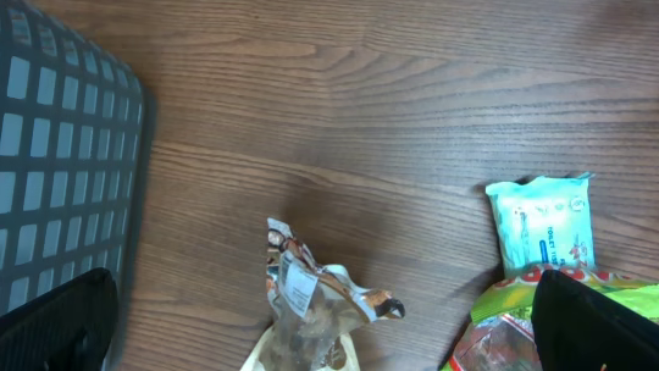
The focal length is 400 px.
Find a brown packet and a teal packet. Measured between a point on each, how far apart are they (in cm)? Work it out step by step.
Brown packet: at (313, 338), depth ≈ 31.1 cm
Teal packet: at (541, 208), depth ≈ 32.4 cm
Gap across the image ≈ 21.3 cm
Depth gap = 32.4 - 31.1 = 1.3 cm
Distance = √(gap across the image² + depth gap²) = √(21.3² + 1.3²) = 21.3 cm
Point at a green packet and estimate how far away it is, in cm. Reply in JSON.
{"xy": [647, 297], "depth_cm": 26.5}
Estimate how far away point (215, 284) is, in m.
0.409
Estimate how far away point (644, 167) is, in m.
0.344
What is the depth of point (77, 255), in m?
0.312
